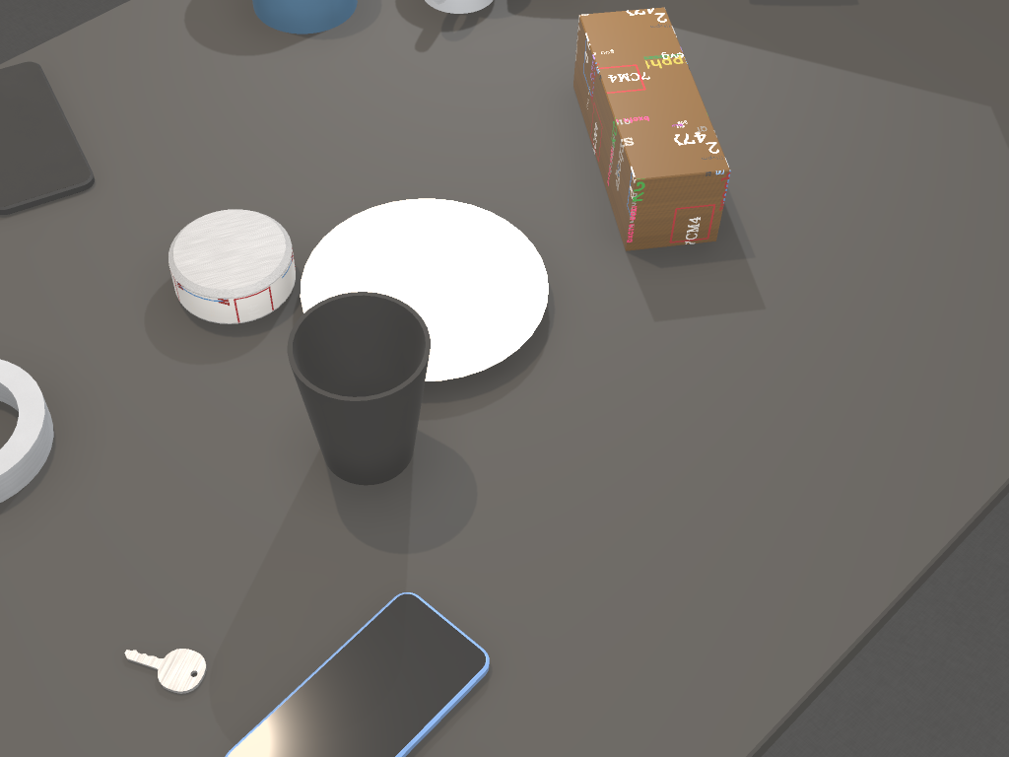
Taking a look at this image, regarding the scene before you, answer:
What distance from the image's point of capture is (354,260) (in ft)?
3.18

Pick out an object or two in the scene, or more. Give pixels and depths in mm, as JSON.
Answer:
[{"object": "cup", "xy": [359, 365], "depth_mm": 860}, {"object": "key", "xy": [174, 668], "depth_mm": 773}]

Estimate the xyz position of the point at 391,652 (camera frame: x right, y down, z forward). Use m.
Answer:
(-0.065, 0.157, 0.777)

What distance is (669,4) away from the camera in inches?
46.53

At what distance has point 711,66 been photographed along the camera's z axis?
1130mm

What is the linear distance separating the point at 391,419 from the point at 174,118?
407mm

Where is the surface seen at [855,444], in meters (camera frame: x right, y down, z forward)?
(0.231, 0.043, 0.888)

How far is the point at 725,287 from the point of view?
973 mm

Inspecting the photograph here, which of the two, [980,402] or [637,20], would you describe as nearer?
[980,402]

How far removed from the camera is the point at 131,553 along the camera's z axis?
2.700 ft

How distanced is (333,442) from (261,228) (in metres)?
0.20

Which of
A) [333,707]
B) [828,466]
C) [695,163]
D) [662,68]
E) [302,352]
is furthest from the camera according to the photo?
[662,68]

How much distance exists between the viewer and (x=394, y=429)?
2.658 ft

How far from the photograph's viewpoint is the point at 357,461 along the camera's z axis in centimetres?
83.2

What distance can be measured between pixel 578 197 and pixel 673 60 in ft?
0.41

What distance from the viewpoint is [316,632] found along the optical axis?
31.21 inches

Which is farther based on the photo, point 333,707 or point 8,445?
point 8,445

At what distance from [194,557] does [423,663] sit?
6.29 inches
